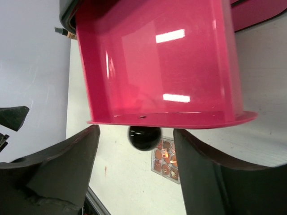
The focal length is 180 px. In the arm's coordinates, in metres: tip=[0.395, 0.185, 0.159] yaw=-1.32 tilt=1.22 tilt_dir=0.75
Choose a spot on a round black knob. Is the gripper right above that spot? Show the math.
Round black knob: at (143, 138)
Spot straight below the gripper: (147, 129)
Gap right in the picture ~ -0.004 m
Gap up in the picture ~ -0.008 m
Picture right, in the arm's axes = (cos(yaw), sin(yaw)) = (cos(-1.32), sin(-1.32)) = (0.248, -0.969)
Picture up, in the arm's axes = (-sin(yaw), cos(yaw)) = (0.969, 0.248)
Move = gap right * picture right + gap up * picture up = -0.004 * (0.248, -0.969) + (-0.008) * (0.969, 0.248) = (-0.009, 0.002) m
New position = tip + move = (0.395, 0.185) + (-0.009, 0.002) = (0.386, 0.187) m
Length of the move = sqrt((-0.009)**2 + 0.002**2) = 0.009 m
Lined up (within 0.02 m)? 0.009 < 0.02, so yes
